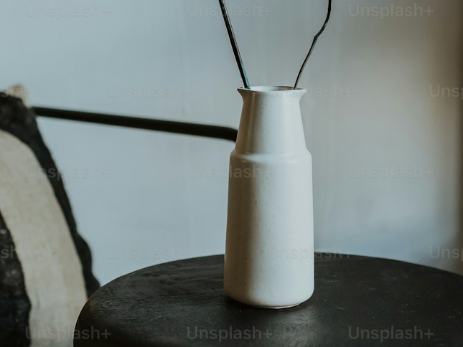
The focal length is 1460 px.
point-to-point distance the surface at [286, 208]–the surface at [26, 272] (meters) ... 0.4
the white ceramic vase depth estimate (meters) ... 1.4
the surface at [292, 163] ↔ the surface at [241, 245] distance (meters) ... 0.1
